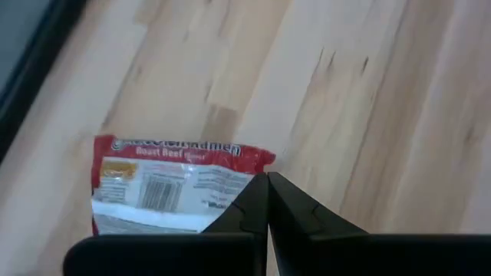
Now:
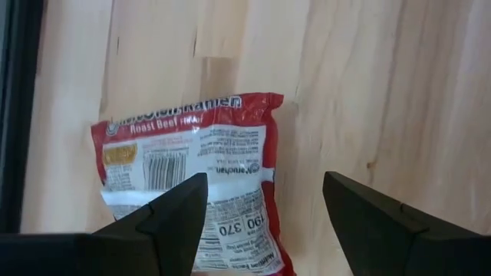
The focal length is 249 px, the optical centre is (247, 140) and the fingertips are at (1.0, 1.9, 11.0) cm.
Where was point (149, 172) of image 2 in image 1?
[146, 192]
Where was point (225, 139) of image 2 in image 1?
[221, 179]
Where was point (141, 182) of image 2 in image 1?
[135, 198]
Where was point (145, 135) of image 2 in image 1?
[149, 158]
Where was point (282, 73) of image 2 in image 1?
[276, 135]
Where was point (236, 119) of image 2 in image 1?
[233, 164]
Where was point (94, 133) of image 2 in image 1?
[97, 144]
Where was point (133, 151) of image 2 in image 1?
[134, 169]
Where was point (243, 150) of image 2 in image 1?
[233, 191]
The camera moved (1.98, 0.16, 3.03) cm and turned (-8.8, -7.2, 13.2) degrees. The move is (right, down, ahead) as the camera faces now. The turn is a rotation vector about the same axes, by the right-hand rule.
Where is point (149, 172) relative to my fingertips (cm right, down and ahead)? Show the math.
Same point in image 1: (146, 192)
Lens distortion: small
Corrected for the turn = (146, 192) rotated by (8.8, 7.2, -13.2) degrees = (192, 169)
Parallax in x = 192 - 149 = 43 px
Pixels from centre = 192 - 247 = -55 px
Depth = (focal length × move right - pixels from centre × move ahead) / parallax = (249 × 1.98 - (-55) × 3.03) / 43 = (493.02 - (-166.65)) / 43 = 659.67 / 43 = 15.3 cm
Right of the camera = (x - centre x) × depth / focal length = (149 - 247) × 15.3 / 249 = -6.0 cm
Down from the camera = (y - centre y) × depth / focal length = (172 - 140) × 15.3 / 249 = 2.0 cm
Offset = (right, down, depth) - fingertips = (-6.0, 2.0, 15.3) - (1.0, 1.9, 11.0) = (-7.0, 0.1, 4.3) cm
Between the fingers? no
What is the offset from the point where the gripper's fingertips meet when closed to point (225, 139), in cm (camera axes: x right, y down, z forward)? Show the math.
Same point in image 1: (221, 179)
Lens distortion: small
Corrected for the turn = (221, 179) rotated by (8.8, 7.2, -13.2) degrees = (257, 142)
Parallax in x = 257 - 225 = 32 px
Pixels from centre = 257 - 247 = 10 px
Depth = (focal length × move right - pixels from centre × move ahead) / parallax = (249 × 1.98 - 10 × 3.03) / 32 = (493.02 - 30.3) / 32 = 462.72 / 32 = 14.5 cm
Right of the camera = (x - centre x) × depth / focal length = (225 - 247) × 14.5 / 249 = -1.3 cm
Down from the camera = (y - centre y) × depth / focal length = (139 - 140) × 14.5 / 249 = -0.1 cm
Offset = (right, down, depth) - fingertips = (-1.3, -0.1, 14.5) - (1.0, 1.9, 11.0) = (-2.3, -2.0, 3.5) cm
Between the fingers? no
